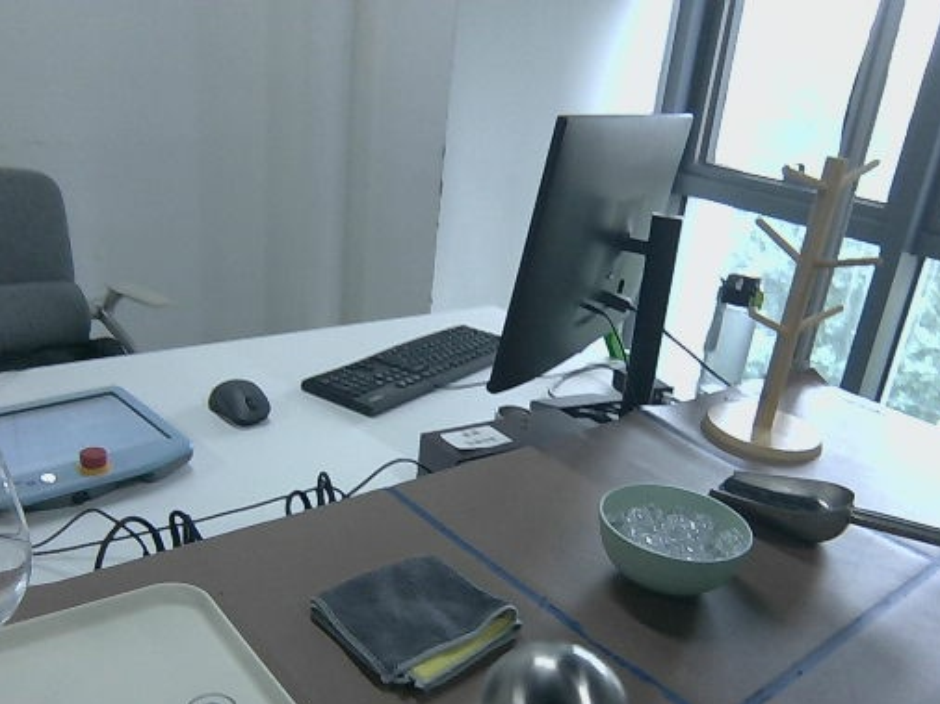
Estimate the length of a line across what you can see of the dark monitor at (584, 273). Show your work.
True span: about 32.2 cm
Edges: (562, 361), (626, 115)
Apparent span = sqrt((626 - 562)^2 + (361 - 115)^2) = 254 px
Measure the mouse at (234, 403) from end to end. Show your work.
True span: about 8.4 cm
Edges: (208, 403), (268, 403)
Apparent span = 268 - 208 = 60 px
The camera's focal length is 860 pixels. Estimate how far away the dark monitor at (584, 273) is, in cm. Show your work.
Depth = focal length * true span / apparent span = 860 * 32.2 / 254 = 109.0 cm
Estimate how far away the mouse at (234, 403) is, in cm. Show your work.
Depth = focal length * true span / apparent span = 860 * 8.4 / 60 = 120.4 cm
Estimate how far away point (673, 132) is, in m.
1.26
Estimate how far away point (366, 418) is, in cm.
127.9
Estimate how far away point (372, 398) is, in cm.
130.3
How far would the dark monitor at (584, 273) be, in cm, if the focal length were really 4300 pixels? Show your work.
Depth = focal length * true span / apparent span = 4300 * 32.2 / 254 = 545.1 cm
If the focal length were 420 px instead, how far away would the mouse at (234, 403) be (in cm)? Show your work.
Depth = focal length * true span / apparent span = 420 * 8.4 / 60 = 58.8 cm
